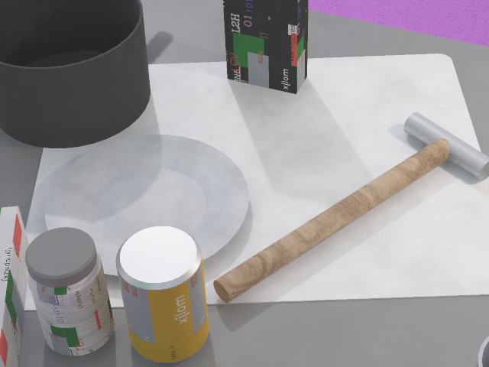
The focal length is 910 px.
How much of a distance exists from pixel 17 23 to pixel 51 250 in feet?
1.468

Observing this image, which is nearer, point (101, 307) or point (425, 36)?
point (101, 307)

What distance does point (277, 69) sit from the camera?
109.8cm

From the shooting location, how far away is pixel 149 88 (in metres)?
1.112

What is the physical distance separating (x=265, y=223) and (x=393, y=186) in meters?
0.141

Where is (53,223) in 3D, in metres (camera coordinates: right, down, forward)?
(-0.199, 0.042, 0.944)

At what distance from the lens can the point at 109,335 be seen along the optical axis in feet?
2.762

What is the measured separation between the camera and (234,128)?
3.509 feet

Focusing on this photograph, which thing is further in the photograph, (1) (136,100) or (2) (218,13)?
(2) (218,13)

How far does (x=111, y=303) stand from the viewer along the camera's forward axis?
0.880 meters

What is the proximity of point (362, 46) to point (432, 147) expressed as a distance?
0.242 m

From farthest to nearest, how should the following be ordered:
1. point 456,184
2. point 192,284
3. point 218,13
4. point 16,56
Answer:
point 218,13
point 16,56
point 456,184
point 192,284

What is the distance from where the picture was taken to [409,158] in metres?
0.984

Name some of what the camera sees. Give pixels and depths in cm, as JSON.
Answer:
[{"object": "jar", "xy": [69, 290], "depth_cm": 77.2}, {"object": "plate", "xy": [150, 193], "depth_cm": 98.6}]

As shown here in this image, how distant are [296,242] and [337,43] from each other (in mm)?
385

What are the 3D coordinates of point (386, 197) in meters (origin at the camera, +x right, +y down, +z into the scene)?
(0.150, 0.015, 0.958)

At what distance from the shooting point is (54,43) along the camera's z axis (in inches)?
46.28

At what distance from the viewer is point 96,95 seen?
101.5 centimetres
